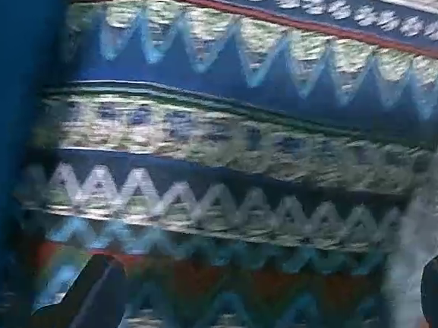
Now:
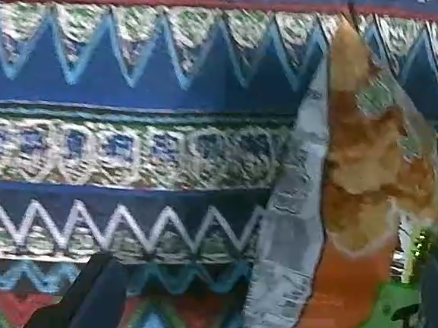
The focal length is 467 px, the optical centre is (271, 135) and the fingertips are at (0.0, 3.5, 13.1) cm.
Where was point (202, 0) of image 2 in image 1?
[364, 36]
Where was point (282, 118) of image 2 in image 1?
[417, 140]
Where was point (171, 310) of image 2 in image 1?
[320, 287]
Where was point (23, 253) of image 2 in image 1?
[199, 229]
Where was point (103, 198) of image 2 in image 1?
[276, 188]
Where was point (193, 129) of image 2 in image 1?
[350, 139]
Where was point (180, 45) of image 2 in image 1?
[343, 70]
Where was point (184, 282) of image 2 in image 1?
[333, 264]
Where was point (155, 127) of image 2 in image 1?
[321, 134]
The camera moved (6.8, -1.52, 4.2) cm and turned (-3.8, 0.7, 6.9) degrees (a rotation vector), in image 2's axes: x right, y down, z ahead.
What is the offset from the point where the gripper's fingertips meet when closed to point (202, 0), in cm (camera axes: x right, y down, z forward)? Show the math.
Match in image 1: (364, 36)
Lens distortion: small
With the camera's turn undone = (364, 36) rotated by (3.8, -0.7, -6.9) degrees = (345, -7)
Parallax in x = 345 − 202 = 143 px
Pixels from centre = 345 − 271 = 74 px
Depth = (focal length × move right − pixels from centre × move ahead) / parallax = (467 × 6.8 − 74 × 4.2) / 143 = (3175.6 − 310.8) / 143 = 2864.8 / 143 = 20.0 cm
Right of the camera ≈ -3.1 cm
Down from the camera ≈ -6.0 cm
From the fingertips = (right, down, depth) − fingertips = (-3.1, -6.0, 20.0) − (0.0, 3.5, 13.1) = (-3.1, -9.5, 6.9) cm
Between the fingers? no
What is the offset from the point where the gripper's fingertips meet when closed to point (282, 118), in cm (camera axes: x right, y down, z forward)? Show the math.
Match in image 1: (417, 140)
Lens distortion: small
With the camera's turn undone = (417, 140) rotated by (3.8, -0.7, -6.9) degrees = (409, 92)
Parallax in x = 409 − 282 = 127 px
Pixels from centre = 409 − 271 = 138 px
Depth = (focal length × move right − pixels from centre × move ahead) / parallax = (467 × 6.8 − 138 × 4.2) / 127 = (3175.6 − 579.6) / 127 = 2596 / 127 = 20.4 cm
Right of the camera = (x − centre x) × depth / focal length = (282 − 271) × 20.4 / 467 = 0.5 cm
Down from the camera = (y − centre y) × depth / focal length = (118 − 135) × 20.4 / 467 = -0.7 cm
From the fingertips = (right, down, depth) − fingertips = (0.5, -0.7, 20.4) − (0.0, 3.5, 13.1) = (0.5, -4.2, 7.3) cm
Between the fingers? no
